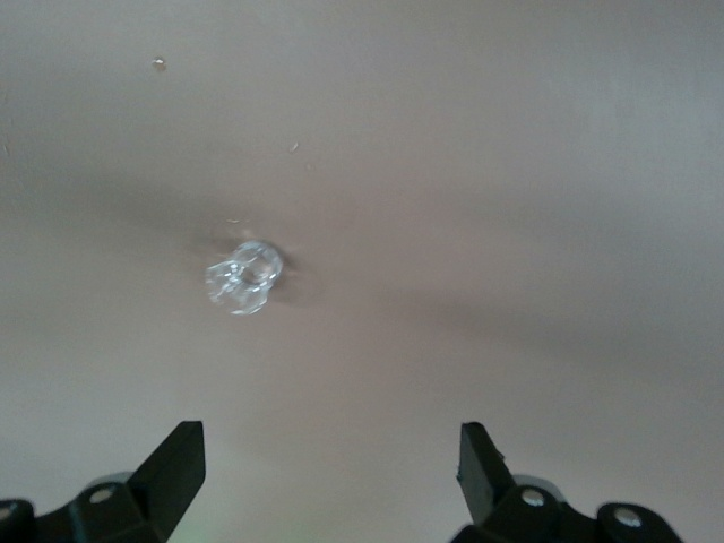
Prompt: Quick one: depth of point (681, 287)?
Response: 0.386m

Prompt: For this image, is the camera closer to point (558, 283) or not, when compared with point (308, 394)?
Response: yes

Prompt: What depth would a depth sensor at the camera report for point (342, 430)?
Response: 0.480m

